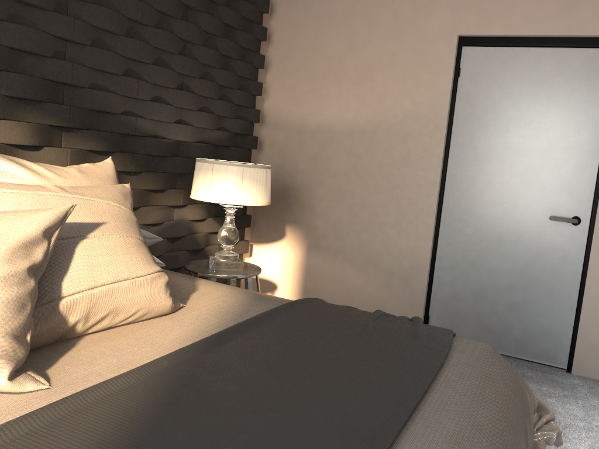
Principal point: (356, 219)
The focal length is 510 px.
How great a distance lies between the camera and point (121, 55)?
2.66 metres

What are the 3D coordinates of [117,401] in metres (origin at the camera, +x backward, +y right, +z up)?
(-1.05, -0.49, -0.37)

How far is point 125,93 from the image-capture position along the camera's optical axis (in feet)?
8.85

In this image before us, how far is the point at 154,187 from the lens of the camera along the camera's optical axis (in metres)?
2.97

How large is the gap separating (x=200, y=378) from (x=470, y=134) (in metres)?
2.72

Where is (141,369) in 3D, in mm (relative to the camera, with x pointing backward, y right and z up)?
(-1192, -497, -347)

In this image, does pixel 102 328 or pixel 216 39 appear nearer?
pixel 102 328

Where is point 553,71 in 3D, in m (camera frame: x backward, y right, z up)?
(-3.25, 1.25, 0.94)

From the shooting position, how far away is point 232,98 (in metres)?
3.57

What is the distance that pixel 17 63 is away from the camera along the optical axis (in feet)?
7.17

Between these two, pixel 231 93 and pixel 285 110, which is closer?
pixel 231 93

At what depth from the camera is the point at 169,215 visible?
3.16m

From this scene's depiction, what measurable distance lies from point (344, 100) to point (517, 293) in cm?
182

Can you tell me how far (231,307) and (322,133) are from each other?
2.25 m

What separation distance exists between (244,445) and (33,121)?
1991mm

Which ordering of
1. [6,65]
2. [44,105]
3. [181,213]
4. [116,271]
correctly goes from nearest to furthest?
[116,271] < [6,65] < [44,105] < [181,213]

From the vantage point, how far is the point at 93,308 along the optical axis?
4.57 ft

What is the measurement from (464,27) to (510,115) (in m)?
0.66

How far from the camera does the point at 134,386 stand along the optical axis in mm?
1126

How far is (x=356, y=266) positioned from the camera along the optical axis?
3.80 meters

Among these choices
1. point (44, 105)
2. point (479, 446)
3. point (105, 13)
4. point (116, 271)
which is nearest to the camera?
point (479, 446)

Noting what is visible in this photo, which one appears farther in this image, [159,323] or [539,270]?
[539,270]

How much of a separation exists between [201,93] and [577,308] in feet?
8.99
